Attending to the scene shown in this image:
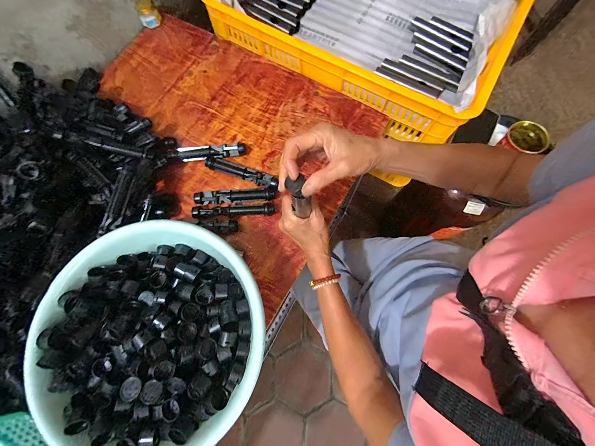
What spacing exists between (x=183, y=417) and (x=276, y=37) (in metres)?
0.646

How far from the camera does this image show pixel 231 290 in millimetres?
381

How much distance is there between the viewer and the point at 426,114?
0.471 meters

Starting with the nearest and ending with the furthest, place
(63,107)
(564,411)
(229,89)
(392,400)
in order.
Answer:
(564,411) → (392,400) → (63,107) → (229,89)

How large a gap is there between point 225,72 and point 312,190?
42.9 centimetres

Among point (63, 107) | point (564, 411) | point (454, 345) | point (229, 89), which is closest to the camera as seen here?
point (564, 411)

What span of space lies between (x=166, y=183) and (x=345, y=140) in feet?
1.193

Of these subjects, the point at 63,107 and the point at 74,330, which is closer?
the point at 74,330

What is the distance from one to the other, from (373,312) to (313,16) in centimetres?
67.7

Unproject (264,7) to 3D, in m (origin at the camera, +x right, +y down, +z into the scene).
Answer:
(-0.079, -0.514, 0.597)

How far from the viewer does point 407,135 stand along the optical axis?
1.819 ft

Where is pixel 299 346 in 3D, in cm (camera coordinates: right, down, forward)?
(0.7, 49.4, 100.5)

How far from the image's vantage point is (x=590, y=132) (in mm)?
253

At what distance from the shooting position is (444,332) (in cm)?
25.2

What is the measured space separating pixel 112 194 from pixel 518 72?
1835mm

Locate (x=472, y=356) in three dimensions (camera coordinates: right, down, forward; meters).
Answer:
(0.155, 0.118, 0.221)

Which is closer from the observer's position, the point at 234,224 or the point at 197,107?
the point at 234,224

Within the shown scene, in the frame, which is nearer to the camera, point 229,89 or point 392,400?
point 392,400

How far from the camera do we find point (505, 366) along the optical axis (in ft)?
0.586

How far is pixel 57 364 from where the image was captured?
32.7cm

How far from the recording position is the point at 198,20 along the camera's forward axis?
0.731 metres

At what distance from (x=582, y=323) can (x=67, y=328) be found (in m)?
0.532

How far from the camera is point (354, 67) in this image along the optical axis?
46.5cm
